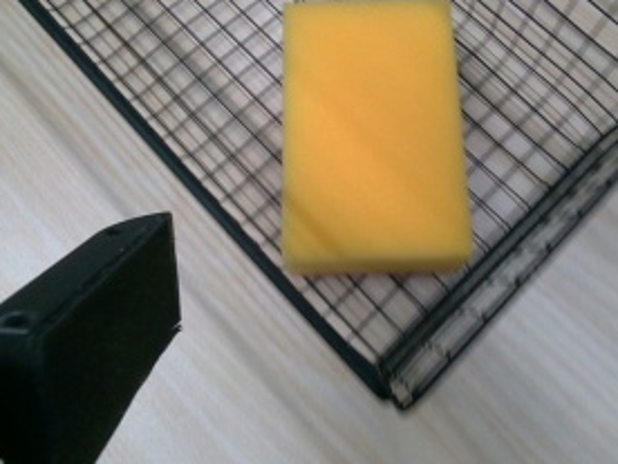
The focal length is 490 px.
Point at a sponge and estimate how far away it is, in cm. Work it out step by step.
Location: (375, 133)
Opposite edges: (373, 1), (378, 272)
Apparent size = √((378 - 373)² + (272 - 1)²) = 271 px
Actual size ≈ 10.9 cm
Depth = focal length × actual size / apparent size = 490 × 10.9 / 271 = 19.7 cm
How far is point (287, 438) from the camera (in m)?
0.186
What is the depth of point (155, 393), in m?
0.189
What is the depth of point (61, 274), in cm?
6.8
